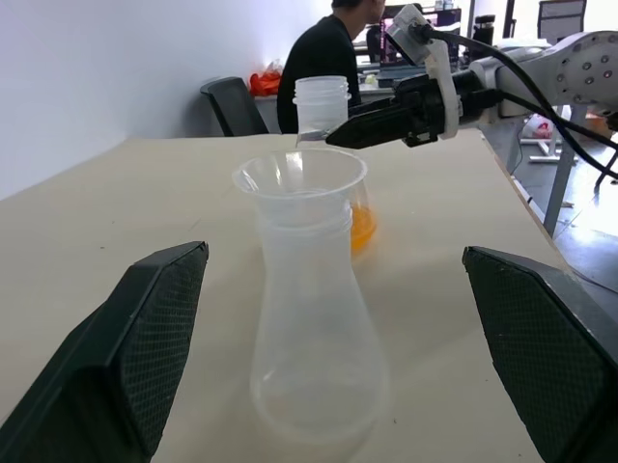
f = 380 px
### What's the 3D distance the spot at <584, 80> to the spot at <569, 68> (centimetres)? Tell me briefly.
Around 1.5 centimetres.

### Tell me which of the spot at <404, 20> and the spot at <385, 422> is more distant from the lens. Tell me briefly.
The spot at <404, 20> is farther.

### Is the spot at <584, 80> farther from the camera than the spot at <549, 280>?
yes

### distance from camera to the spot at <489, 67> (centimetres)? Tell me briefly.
Depth: 30.6 centimetres.

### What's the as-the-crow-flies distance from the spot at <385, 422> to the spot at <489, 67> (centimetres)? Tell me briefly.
They're about 28.0 centimetres apart.

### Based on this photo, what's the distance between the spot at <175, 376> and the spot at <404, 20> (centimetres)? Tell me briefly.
Around 30.8 centimetres, point to point.

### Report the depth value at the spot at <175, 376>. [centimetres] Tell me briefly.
Looks like 7.5 centimetres.

